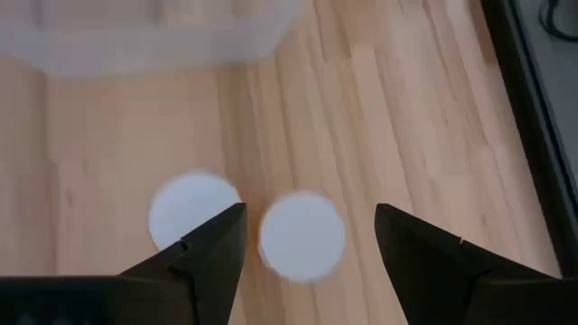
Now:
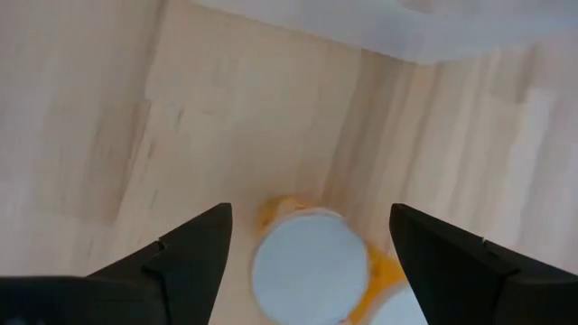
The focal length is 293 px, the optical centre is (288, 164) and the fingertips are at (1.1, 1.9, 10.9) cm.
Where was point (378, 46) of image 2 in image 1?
[222, 57]
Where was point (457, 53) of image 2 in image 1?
[275, 35]
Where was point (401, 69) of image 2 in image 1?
[247, 68]
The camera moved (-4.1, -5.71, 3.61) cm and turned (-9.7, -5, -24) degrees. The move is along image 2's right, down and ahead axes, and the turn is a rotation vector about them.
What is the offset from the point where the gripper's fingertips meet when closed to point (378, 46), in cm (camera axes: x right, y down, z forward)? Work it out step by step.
Match in image 1: (222, 57)
Lens distortion: small
Corrected for the turn = (222, 57) rotated by (9.7, 5, 24) degrees = (307, -15)
Parallax in x = 307 - 378 = -71 px
Pixels from centre = 307 - 288 = 19 px
Depth = (focal length · move right - pixels from centre · move ahead) / parallax = (293 · (-4.1) - 19 · 3.61) / (-71) = (-1201.3 - 68.59) / (-71) = -1269.89 / (-71) = 17.9 cm
Right of the camera = (x - centre x) · depth / focal length = (378 - 288) · 17.9 / 293 = 5.5 cm
Down from the camera = (y - centre y) · depth / focal length = (46 - 164) · 17.9 / 293 = -7.2 cm
From the fingertips = (right, down, depth) - fingertips = (5.5, -7.2, 17.9) - (1.1, 1.9, 10.9) = (4.4, -9.1, 7.0) cm
Between the fingers? no
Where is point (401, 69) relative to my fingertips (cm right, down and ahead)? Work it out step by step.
Match in image 1: (247, 68)
Lens distortion: small
Corrected for the turn = (247, 68) rotated by (9.7, 5, 24) degrees = (326, 7)
Parallax in x = 326 - 401 = -75 px
Pixels from centre = 326 - 288 = 38 px
Depth = (focal length · move right - pixels from centre · move ahead) / parallax = (293 · (-4.1) - 38 · 3.61) / (-75) = (-1201.3 - 137.18) / (-75) = -1338.48 / (-75) = 17.8 cm
Right of the camera = (x - centre x) · depth / focal length = (401 - 288) · 17.8 / 293 = 6.9 cm
Down from the camera = (y - centre y) · depth / focal length = (69 - 164) · 17.8 / 293 = -5.8 cm
From the fingertips = (right, down, depth) - fingertips = (6.9, -5.8, 17.8) - (1.1, 1.9, 10.9) = (5.8, -7.7, 6.9) cm
Between the fingers? no
